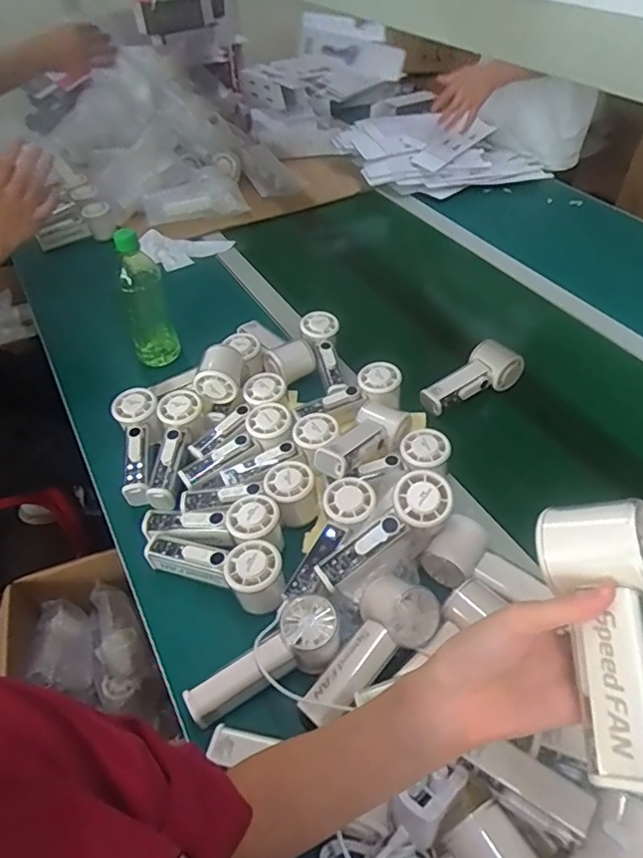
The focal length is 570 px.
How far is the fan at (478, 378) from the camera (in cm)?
80.8
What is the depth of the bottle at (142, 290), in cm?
82.5
